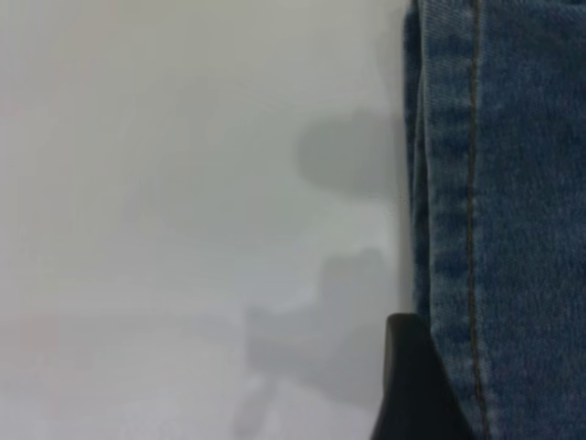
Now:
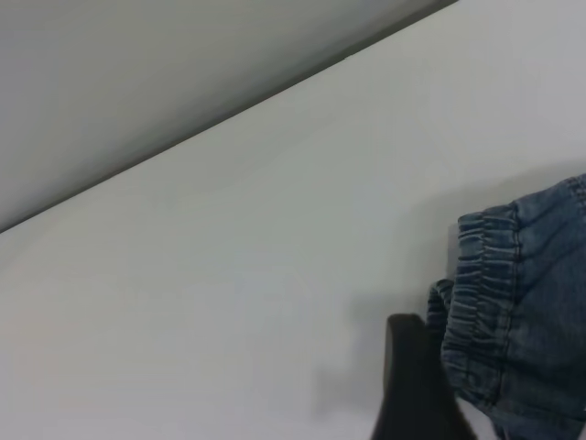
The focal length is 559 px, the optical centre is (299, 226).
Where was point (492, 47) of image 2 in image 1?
out of view
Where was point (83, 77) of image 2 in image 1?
out of view
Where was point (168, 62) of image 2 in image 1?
out of view
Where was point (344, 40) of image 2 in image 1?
out of view
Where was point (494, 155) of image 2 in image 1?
out of view
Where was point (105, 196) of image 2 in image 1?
out of view
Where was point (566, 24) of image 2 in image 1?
out of view
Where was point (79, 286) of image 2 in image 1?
out of view
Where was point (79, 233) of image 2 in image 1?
out of view
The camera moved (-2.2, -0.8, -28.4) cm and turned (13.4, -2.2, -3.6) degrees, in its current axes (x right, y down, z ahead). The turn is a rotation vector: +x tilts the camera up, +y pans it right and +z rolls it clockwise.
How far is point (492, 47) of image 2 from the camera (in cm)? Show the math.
Match in image 1: out of view, so can't triangulate
Estimated depth ≈ 50.2 cm
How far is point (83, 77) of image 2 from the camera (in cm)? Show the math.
Match in image 1: out of view, so can't triangulate
Estimated depth ≈ 47.3 cm
